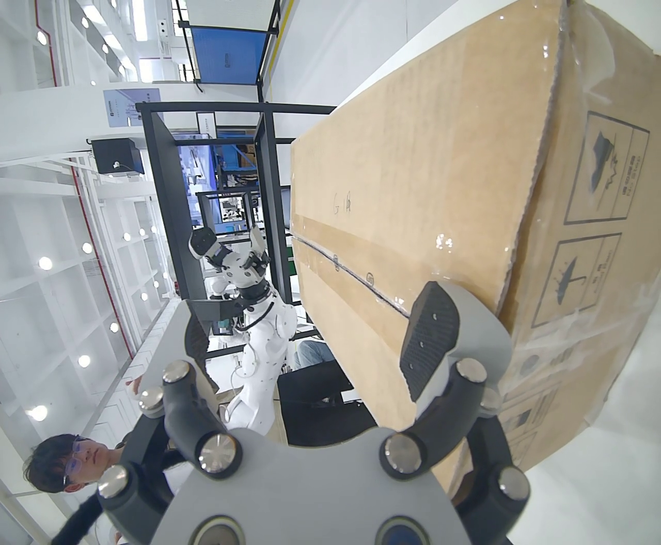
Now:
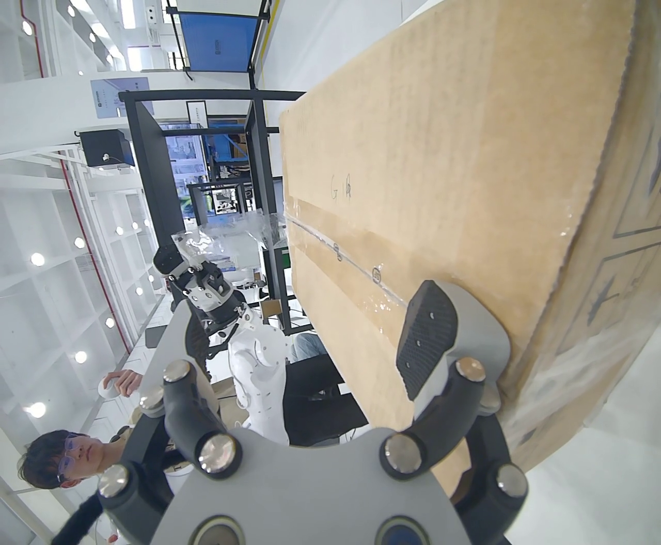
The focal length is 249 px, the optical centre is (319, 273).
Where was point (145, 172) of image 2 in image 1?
[158, 179]
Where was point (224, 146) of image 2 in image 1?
[232, 156]
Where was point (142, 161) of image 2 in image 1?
[156, 169]
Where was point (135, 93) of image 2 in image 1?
[150, 104]
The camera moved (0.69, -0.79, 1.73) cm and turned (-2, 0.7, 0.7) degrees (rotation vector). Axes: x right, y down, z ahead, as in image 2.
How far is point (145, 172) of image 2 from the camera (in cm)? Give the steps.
In image 1: (158, 179)
Lens distortion: small
Without the rotation = (158, 179) rotated by (2, -0.7, -0.7) degrees = (150, 170)
Shift in x = 150 - 145 = 5 px, too small to triangulate
Depth ~ 67.5 cm
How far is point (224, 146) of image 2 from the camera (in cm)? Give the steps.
In image 1: (232, 156)
Lens distortion: small
Without the rotation = (232, 156) rotated by (2, -0.7, -0.7) degrees = (226, 146)
Shift in x = 226 - 224 = 2 px, too small to triangulate
Depth ~ 376.1 cm
